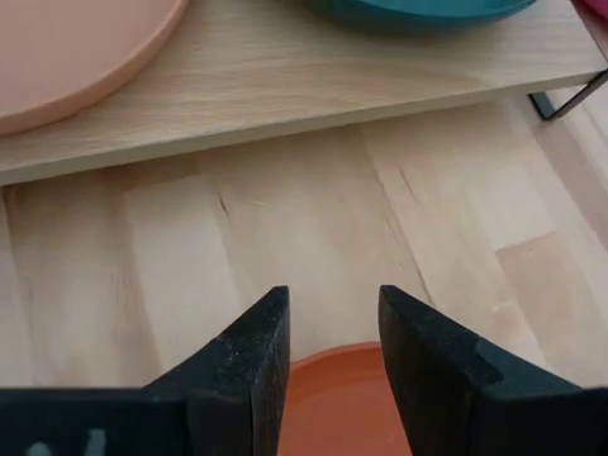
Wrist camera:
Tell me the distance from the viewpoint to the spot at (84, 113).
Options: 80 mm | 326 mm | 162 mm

162 mm

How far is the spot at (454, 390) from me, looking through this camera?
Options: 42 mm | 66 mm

66 mm

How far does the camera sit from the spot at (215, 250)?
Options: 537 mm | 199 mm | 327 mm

199 mm

